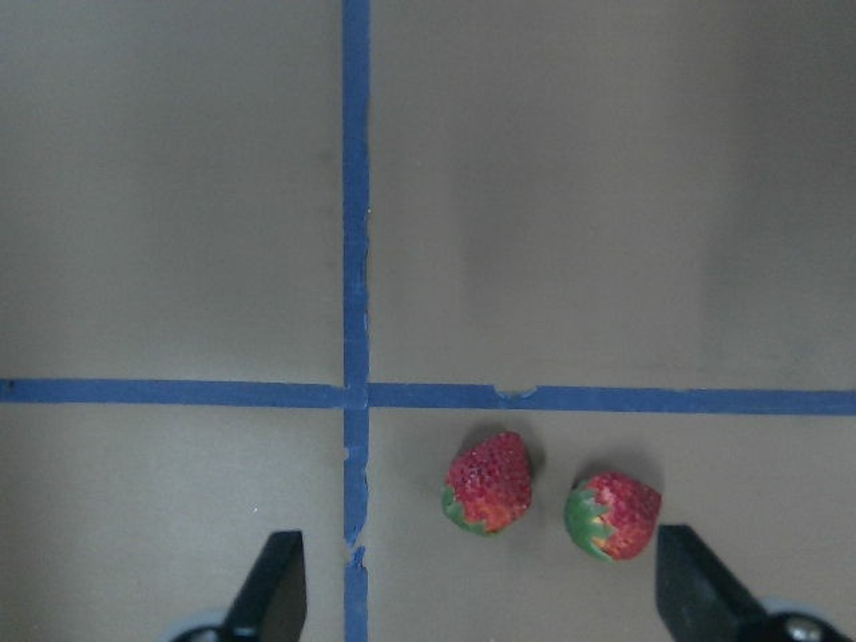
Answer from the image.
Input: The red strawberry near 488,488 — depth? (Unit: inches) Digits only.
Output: 9
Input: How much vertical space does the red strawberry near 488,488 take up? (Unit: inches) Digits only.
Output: 1
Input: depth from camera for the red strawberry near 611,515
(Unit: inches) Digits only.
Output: 9
